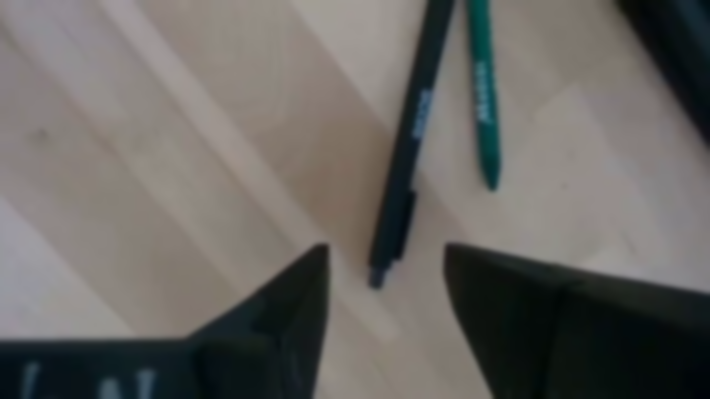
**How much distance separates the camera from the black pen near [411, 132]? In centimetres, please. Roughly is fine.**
14 cm from the camera.

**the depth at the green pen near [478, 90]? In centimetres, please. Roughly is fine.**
I'd estimate 14 cm.

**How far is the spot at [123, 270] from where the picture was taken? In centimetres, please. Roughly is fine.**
Looks like 15 cm.

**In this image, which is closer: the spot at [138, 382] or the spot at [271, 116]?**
The spot at [138, 382] is closer to the camera.

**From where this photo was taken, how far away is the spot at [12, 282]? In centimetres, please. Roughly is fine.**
About 15 cm.

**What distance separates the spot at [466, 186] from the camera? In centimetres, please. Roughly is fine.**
It's about 15 cm away.

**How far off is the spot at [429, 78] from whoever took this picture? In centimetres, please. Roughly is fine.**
It's about 14 cm away.

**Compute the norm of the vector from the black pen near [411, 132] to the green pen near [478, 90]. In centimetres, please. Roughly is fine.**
That's roughly 3 cm.

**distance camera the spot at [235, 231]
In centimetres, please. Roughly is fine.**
Roughly 15 cm from the viewpoint.

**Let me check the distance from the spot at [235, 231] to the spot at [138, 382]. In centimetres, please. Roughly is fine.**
My estimate is 12 cm.

